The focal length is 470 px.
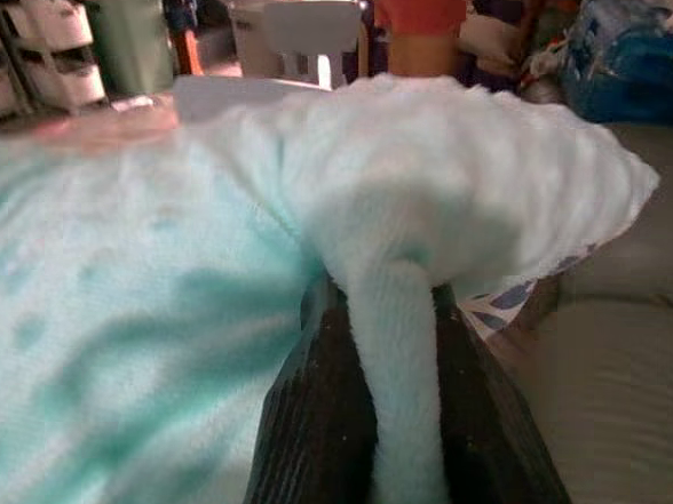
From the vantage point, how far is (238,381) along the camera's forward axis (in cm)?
10.0

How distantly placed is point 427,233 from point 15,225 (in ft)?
0.360

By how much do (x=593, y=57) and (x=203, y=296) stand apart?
120.8cm

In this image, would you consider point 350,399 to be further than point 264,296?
No

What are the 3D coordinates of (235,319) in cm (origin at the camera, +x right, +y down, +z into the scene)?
(-2.2, 1.5, 10.2)

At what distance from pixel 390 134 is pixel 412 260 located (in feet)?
0.103

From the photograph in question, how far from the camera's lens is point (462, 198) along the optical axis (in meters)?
0.093

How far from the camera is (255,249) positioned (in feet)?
0.336

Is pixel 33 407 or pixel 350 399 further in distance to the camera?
pixel 33 407

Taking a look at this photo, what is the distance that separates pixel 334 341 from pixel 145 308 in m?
0.050

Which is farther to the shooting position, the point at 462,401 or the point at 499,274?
the point at 499,274

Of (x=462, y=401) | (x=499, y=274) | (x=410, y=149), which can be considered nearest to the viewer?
(x=462, y=401)

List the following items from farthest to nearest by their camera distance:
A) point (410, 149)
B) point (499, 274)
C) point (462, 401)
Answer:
point (499, 274)
point (410, 149)
point (462, 401)

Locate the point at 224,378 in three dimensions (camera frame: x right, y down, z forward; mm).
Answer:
(-24, 27, 98)

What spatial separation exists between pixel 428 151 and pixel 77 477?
0.306 feet

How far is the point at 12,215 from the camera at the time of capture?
0.129 meters

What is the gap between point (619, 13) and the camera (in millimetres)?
1017

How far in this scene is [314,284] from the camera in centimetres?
9.4

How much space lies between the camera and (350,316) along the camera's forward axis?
0.227 feet

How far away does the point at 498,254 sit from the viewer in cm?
10.5

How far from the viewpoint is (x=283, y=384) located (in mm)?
65

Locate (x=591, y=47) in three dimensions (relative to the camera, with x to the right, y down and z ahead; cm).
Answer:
(60.8, -48.9, 110.1)

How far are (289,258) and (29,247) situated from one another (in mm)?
66
